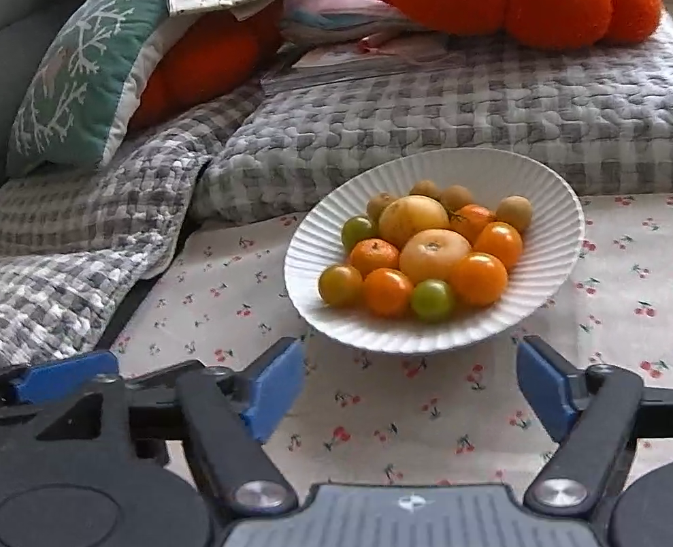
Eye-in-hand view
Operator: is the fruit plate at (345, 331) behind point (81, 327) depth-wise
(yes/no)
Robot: No
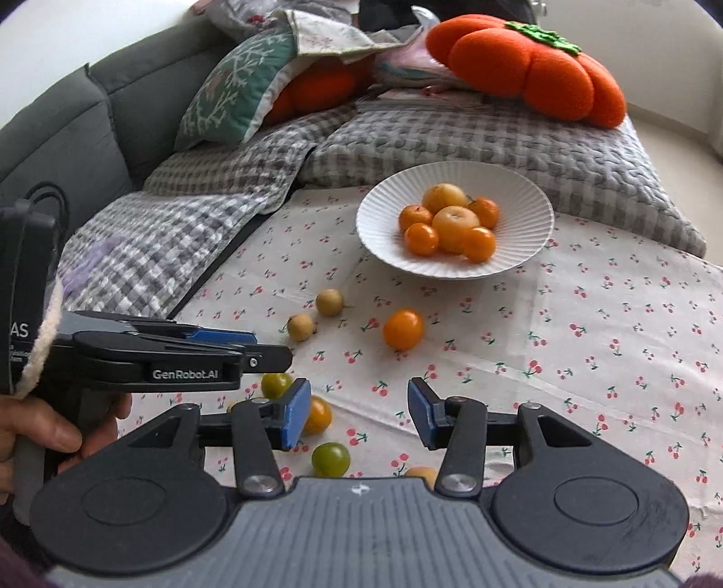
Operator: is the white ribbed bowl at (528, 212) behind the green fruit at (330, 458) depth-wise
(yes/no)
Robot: Yes
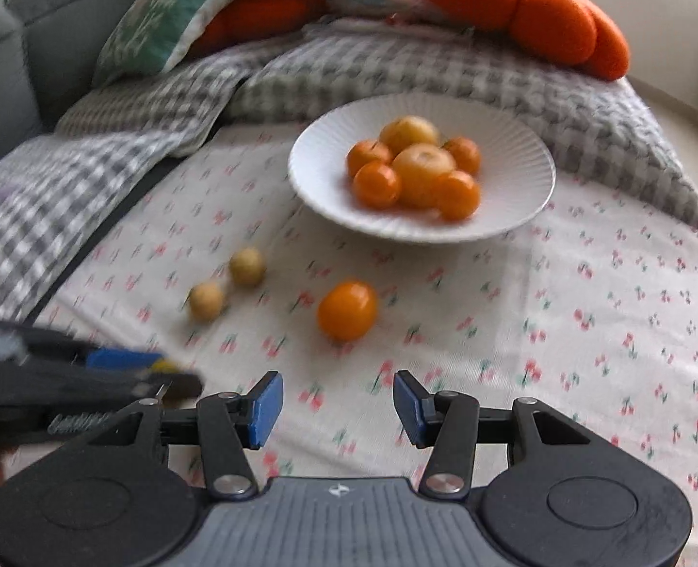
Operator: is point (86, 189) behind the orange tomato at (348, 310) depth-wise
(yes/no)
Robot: Yes
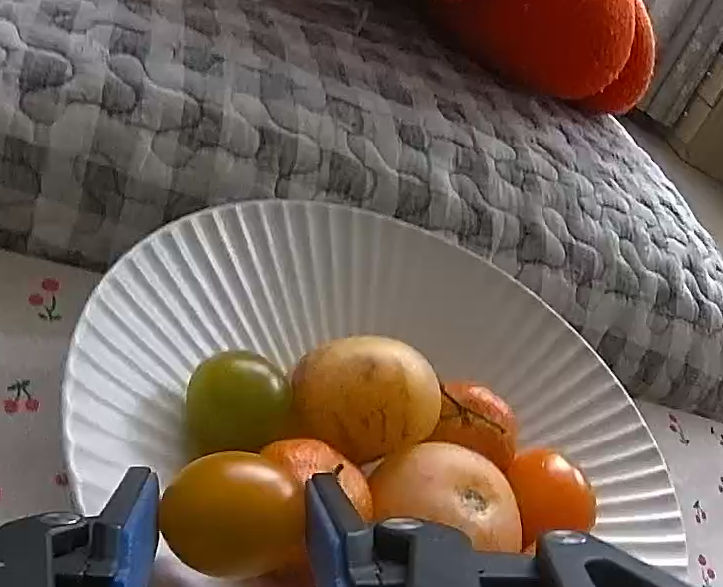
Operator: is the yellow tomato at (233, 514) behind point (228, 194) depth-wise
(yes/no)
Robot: No
